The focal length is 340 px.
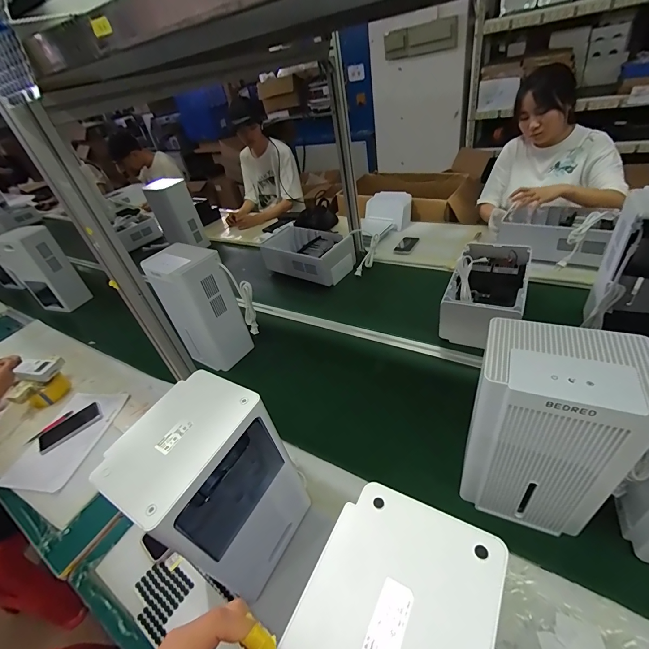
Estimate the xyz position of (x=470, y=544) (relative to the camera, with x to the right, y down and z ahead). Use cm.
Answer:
(12.7, 19.2, 29.6)

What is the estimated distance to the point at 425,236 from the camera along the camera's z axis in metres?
1.467

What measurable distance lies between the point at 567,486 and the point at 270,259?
1287 mm

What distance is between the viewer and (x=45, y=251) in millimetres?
1442

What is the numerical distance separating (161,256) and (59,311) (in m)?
1.051

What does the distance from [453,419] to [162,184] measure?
1.652 metres

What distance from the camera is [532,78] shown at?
1.187m

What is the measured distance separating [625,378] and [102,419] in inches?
45.36

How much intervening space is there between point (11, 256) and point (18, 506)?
1.105 m

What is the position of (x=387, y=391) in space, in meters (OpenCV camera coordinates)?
(0.177, 0.191, 0.964)

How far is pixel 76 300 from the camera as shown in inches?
62.60

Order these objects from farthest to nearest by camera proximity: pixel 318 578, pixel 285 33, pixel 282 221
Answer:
pixel 282 221, pixel 285 33, pixel 318 578

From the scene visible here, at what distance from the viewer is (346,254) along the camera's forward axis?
1331mm

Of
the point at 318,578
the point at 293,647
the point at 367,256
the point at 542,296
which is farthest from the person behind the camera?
the point at 367,256

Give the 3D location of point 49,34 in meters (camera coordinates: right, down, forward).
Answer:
(-0.320, -0.337, 0.395)

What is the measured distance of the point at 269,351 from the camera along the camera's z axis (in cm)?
106.0

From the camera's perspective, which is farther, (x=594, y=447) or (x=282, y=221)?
(x=282, y=221)

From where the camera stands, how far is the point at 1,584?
1.212 metres

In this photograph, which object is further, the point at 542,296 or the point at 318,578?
the point at 542,296

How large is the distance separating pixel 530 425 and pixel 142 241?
2.195 meters

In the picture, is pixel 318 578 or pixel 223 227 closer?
pixel 318 578

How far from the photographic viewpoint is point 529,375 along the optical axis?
1.411 feet

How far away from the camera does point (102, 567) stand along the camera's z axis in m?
0.672
